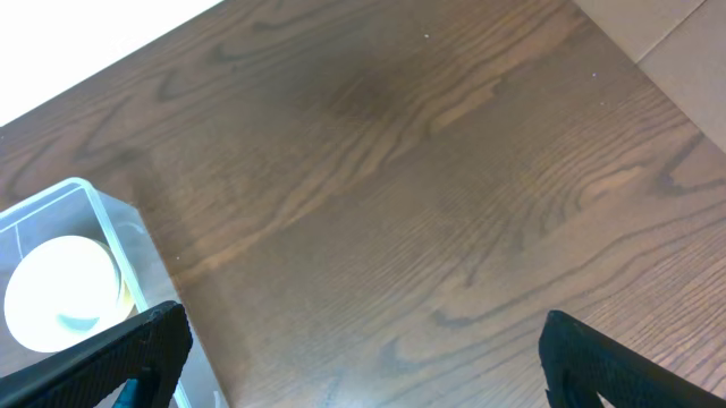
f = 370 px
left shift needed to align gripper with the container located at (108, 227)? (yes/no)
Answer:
Yes
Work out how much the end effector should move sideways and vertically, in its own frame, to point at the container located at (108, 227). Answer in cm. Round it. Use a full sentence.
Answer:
To center the container located at (108, 227) on the tool axis, the gripper moves 26 centimeters to the left and 11 centimeters down.
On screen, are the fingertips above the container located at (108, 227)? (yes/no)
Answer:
No.
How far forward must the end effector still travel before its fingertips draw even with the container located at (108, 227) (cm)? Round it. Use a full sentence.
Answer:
The axial distance from the jaws to the container located at (108, 227) is 25 centimeters.
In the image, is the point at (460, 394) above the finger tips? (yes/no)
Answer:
No.
